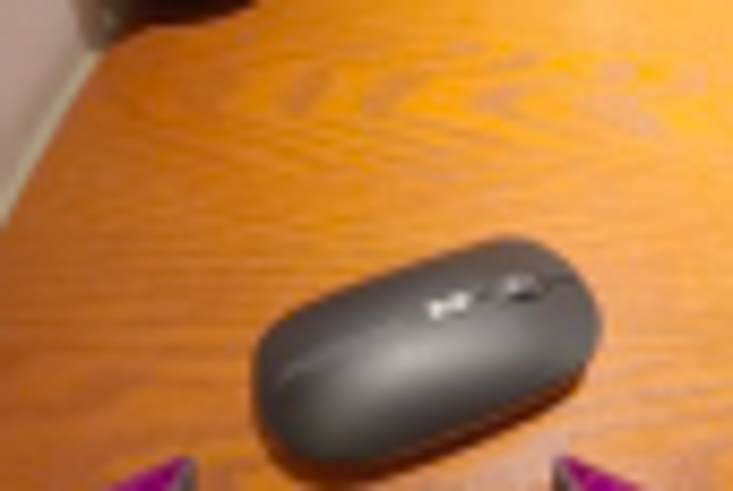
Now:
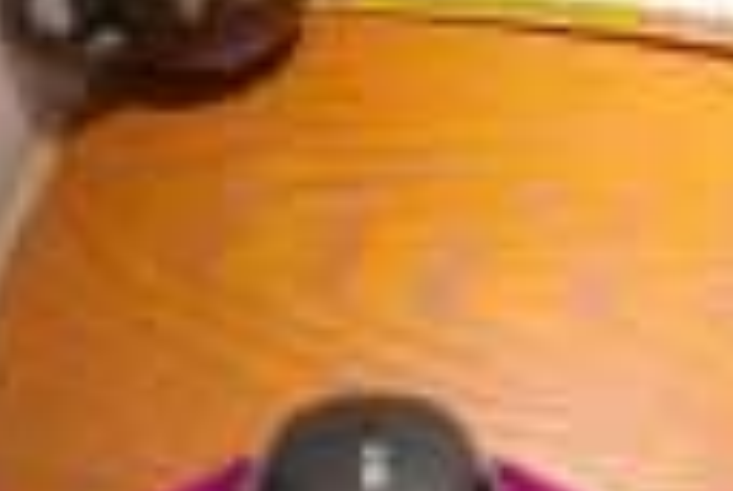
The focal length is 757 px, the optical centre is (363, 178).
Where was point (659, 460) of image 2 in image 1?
[554, 193]
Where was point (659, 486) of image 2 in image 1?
[555, 209]
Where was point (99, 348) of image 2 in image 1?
[133, 159]
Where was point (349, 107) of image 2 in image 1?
[316, 13]
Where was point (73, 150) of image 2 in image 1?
[111, 58]
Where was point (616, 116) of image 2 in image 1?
[518, 4]
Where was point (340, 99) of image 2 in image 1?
[310, 9]
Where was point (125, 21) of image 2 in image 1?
out of view
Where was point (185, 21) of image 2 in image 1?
out of view
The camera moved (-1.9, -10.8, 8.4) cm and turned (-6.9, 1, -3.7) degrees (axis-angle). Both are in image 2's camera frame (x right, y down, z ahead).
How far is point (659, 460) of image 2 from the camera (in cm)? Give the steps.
Match in image 1: (554, 193)
Lens distortion: too large to triangulate
Depth ≈ 20.1 cm
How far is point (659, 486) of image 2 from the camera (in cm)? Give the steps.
Match in image 1: (555, 209)
Lens distortion: too large to triangulate
Depth ≈ 19.6 cm
